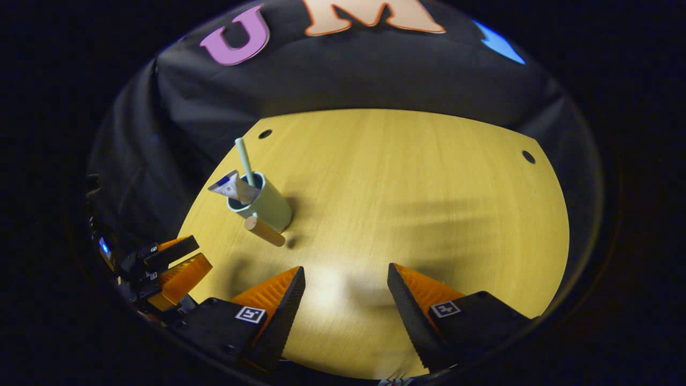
Checking the point at (345,262) against the point at (320,83), the farther from the camera turns out to be the point at (320,83).
Between the point at (333,126) and the cup near (268,208), the one that comes first in depth is the cup near (268,208).
Of the pair the point at (380,91) and the point at (276,273), the one farther out is the point at (380,91).
The vector from the cup near (268,208) to the point at (270,116) has a length of 52 cm.
Between the point at (223,261) and the point at (270,116), the one closer to the camera is the point at (223,261).
The estimated distance from the point at (320,83) to the point at (345,262) is 53 cm.
The actual distance between the point at (223,261) and the point at (380,91) is close to 63 cm.
